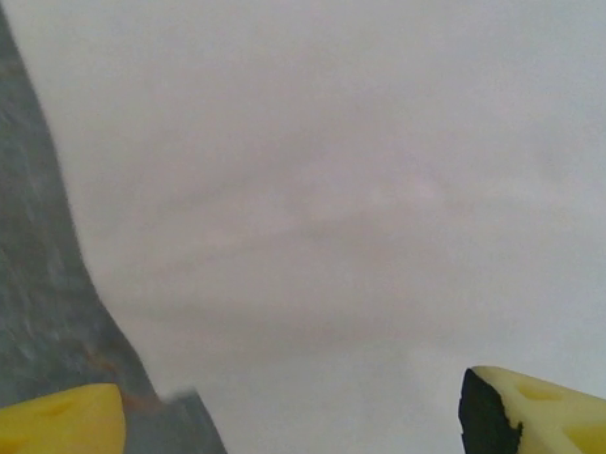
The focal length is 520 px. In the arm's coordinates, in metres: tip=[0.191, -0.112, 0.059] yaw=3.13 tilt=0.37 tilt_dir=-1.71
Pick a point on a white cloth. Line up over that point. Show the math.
White cloth: at (381, 138)
Where the gripper would land: (281, 312)
Gap right in the image: about 0.027 m
Gap up in the image: about 0.048 m
Image right, in the arm's axes = (cos(yaw), sin(yaw)) = (cos(3.13), sin(3.13)) = (-1.000, 0.012)
Image up, in the arm's axes = (-sin(yaw), cos(yaw)) = (-0.012, -1.000)
Move = gap right * image right + gap up * image up = 0.027 * (-1.000, 0.012) + 0.048 * (-0.012, -1.000) = (-0.028, -0.048) m
New position = tip + move = (0.191, -0.112) + (-0.028, -0.048) = (0.163, -0.160) m
Distance to move = sqrt((-0.028)^2 + (-0.048)^2) = 0.056 m
Lined up before moving (within 0.02 m)? 0.056 >= 0.02, so no
